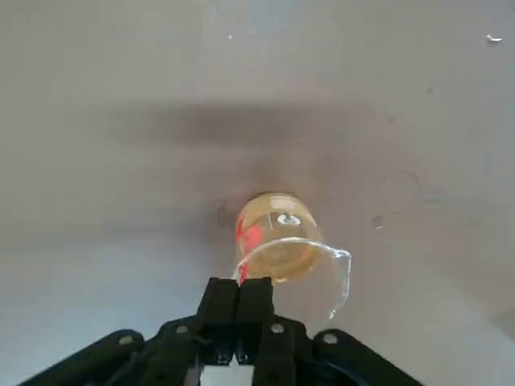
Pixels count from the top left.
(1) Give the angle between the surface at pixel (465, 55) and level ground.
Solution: 0°
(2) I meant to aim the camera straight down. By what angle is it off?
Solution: 22°
